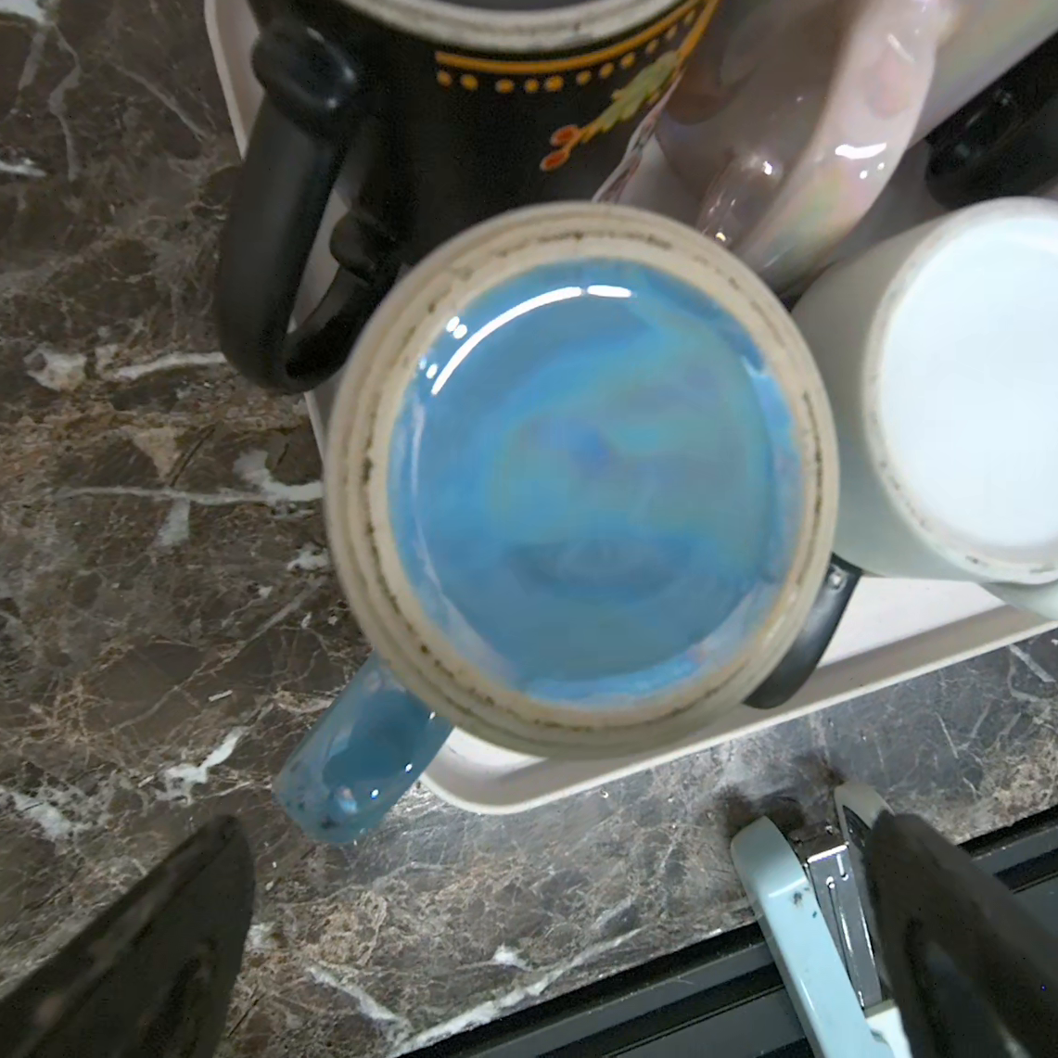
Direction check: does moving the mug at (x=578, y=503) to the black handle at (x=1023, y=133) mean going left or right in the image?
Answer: Right.
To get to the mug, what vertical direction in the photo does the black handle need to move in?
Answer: Down.
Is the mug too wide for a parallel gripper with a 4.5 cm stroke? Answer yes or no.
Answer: Yes.
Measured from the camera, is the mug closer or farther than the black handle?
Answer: Closer.
